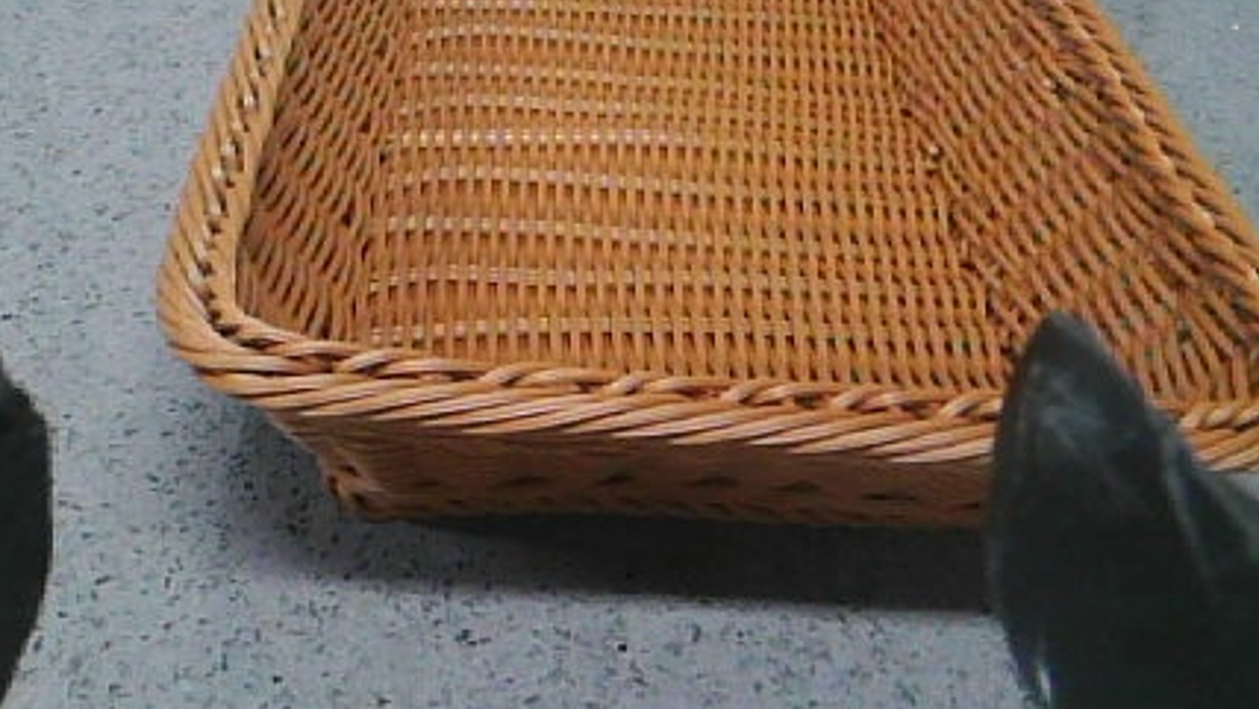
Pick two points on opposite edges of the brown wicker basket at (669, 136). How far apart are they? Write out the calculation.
Physical span ~ 24.2 cm
Edge pixels: (203, 141), (1194, 155)
Apparent span = sqrt((1194 - 203)**2 + (155 - 141)**2) = 991 px
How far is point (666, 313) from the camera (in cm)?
37.9
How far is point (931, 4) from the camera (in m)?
0.493
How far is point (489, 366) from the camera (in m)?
0.274
